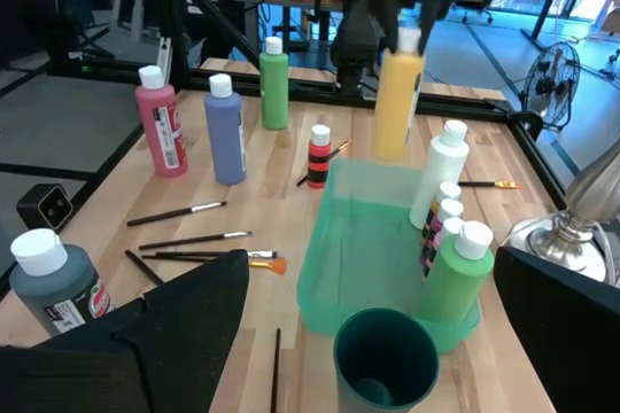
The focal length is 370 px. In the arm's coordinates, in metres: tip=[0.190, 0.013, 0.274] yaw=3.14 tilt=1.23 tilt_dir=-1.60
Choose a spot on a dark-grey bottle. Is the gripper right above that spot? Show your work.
Dark-grey bottle: pixel (51, 282)
Spot straight below the gripper: below the picture
Offset right in the picture: about -0.216 m
Offset up in the picture: about 0.094 m
Picture right, in the arm's axes = (cos(yaw), sin(yaw)) = (cos(3.14), sin(3.14)) = (-1.000, 0.002)
Picture up, in the arm's axes = (-sin(yaw), cos(yaw)) = (-0.002, -1.000)
Move = offset right * picture right + offset up * picture up = -0.216 * (-1.000, 0.002) + 0.094 * (-0.002, -1.000) = (0.216, -0.094) m
Target = tip + move = (0.190, 0.013) + (0.216, -0.094) = (0.406, -0.081) m
Distance to move = sqrt(0.216^2 + (-0.094)^2) = 0.236 m
Lined up (within 0.02 m)? 0.236 >= 0.02, so no
